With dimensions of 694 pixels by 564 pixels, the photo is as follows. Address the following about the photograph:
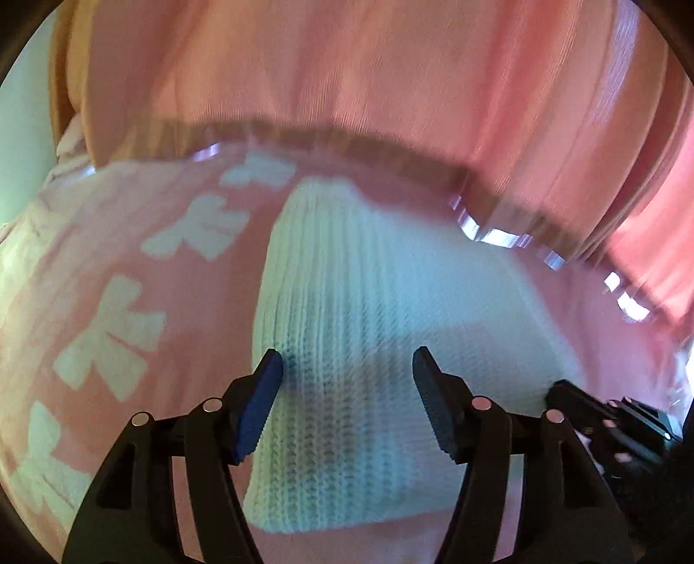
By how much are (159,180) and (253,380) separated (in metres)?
0.33

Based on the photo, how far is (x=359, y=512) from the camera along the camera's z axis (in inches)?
3.32

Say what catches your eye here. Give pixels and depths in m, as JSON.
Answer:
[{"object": "pink bedspread", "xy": [130, 269], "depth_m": 0.184}, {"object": "white ribbed knit garment", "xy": [369, 347], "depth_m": 0.137}]

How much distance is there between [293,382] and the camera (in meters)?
0.12

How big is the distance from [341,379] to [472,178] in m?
0.38

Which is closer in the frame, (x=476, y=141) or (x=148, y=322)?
(x=148, y=322)

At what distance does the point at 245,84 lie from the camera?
0.826 feet

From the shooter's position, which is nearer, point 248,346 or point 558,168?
point 248,346

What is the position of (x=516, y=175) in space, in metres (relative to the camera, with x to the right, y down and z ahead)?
(0.237, -0.148, 0.293)

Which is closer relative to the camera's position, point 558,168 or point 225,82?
point 225,82

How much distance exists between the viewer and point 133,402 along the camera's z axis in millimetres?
120

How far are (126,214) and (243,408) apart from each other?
0.959 ft

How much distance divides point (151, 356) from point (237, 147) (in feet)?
1.05

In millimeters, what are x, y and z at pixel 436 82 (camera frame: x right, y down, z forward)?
(119, -262, 261)

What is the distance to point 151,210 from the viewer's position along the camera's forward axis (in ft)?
0.78

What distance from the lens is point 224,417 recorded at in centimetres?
6.8

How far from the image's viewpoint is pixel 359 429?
108mm

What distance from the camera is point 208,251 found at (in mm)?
222
